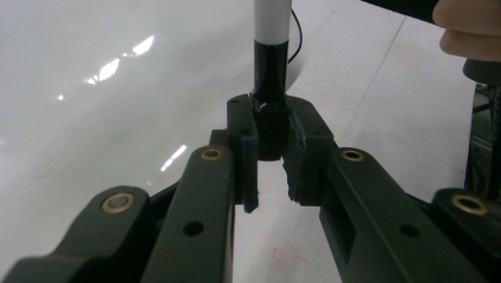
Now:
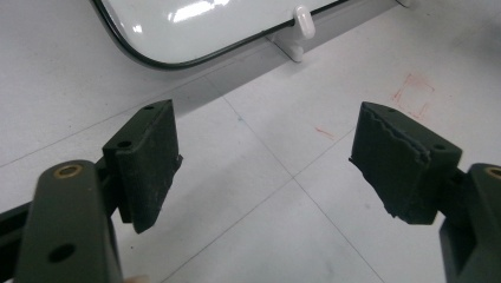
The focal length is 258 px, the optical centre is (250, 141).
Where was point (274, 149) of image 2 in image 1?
out of view
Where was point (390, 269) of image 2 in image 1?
out of view
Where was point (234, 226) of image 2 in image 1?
out of view
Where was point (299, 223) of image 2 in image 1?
out of view
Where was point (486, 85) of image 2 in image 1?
hidden
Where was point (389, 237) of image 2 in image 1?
out of view
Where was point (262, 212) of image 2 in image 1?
out of view
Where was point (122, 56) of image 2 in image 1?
out of view
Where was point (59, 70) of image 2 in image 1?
out of view
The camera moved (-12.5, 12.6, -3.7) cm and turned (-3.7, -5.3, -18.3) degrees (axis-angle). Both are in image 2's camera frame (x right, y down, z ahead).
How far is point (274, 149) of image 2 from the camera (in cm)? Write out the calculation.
In image 1: out of view, so can't triangulate
Depth ≈ 16.0 cm
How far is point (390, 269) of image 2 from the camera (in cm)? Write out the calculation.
In image 1: out of view, so can't triangulate
Depth ≈ 13.7 cm
